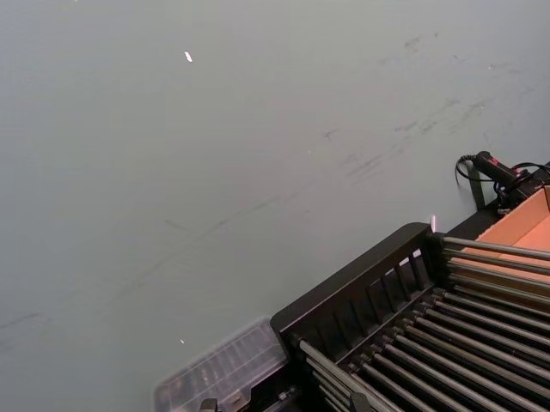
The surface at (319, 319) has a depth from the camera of 37.2 centimetres.
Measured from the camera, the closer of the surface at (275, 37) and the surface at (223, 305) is the surface at (275, 37).
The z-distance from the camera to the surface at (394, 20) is 42.8 centimetres.
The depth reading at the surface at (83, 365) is 39.0 centimetres.
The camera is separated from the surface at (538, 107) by 60.7 centimetres.
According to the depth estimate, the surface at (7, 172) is 32.5 centimetres from the camera.
